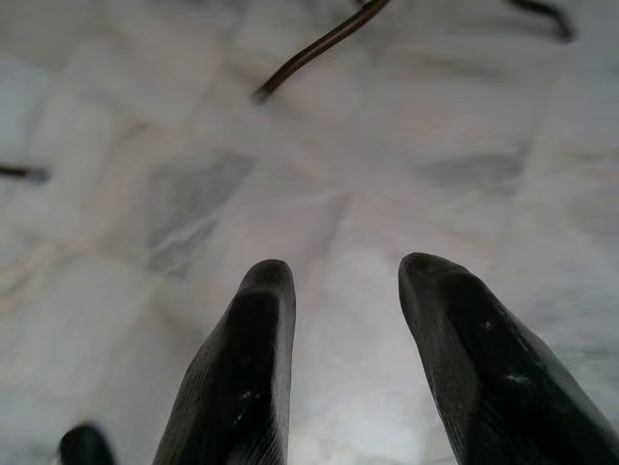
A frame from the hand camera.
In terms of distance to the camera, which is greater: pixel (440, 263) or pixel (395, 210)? pixel (395, 210)
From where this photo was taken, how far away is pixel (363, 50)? 0.84 m
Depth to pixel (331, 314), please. 0.66 m
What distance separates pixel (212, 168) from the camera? 0.77 m
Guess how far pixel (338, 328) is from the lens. 0.65 m
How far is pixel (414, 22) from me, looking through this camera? 0.86 m
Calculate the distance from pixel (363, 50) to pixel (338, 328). 0.58 m
